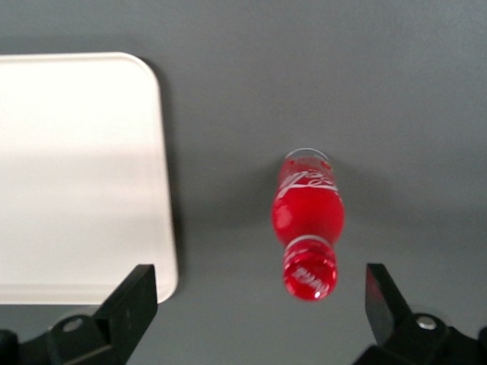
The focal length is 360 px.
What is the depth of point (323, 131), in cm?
35.4
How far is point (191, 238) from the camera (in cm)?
38.1
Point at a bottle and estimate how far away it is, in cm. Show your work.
Location: (308, 217)
Edge pixels: (272, 225), (344, 225)
Size in the image = 344 - 272 = 72 px
True size ≈ 4.9 cm
Distance = focal length × true size / size in the image = 360 × 4.9 / 72 = 24.5 cm
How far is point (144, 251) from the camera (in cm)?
38.3
